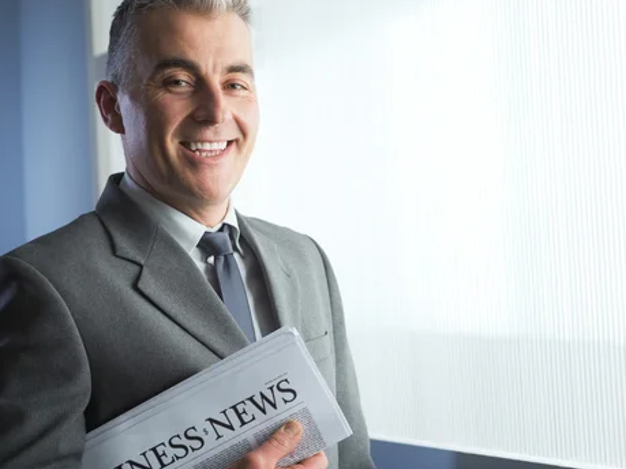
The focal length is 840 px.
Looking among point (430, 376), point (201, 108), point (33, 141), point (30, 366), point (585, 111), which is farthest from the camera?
point (33, 141)

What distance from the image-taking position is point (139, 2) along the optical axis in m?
1.14

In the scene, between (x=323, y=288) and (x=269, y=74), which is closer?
(x=323, y=288)

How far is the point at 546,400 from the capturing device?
1414 millimetres

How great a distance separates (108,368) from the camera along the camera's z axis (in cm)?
101

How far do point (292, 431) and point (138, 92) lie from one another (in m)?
0.50

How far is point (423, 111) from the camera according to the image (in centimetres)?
156

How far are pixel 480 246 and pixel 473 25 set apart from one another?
1.28ft

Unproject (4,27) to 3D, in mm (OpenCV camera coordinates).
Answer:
(-951, -638, 2605)

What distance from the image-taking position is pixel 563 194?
137 cm

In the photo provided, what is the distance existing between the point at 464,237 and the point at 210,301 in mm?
597

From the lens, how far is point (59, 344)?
3.18 feet

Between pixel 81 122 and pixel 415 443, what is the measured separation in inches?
57.6

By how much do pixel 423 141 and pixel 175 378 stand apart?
744mm

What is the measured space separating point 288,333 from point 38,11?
1983 millimetres

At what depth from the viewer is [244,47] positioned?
116 cm

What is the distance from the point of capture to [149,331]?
1043 millimetres

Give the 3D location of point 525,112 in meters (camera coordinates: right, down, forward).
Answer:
(0.36, -0.21, 1.41)

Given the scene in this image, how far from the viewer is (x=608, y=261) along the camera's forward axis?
132cm

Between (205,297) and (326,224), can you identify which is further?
(326,224)

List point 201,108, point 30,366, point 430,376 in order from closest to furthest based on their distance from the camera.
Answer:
point 30,366 → point 201,108 → point 430,376

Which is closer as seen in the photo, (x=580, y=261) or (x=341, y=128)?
(x=580, y=261)

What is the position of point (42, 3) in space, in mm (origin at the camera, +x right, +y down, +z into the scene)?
(-825, -706, 2576)
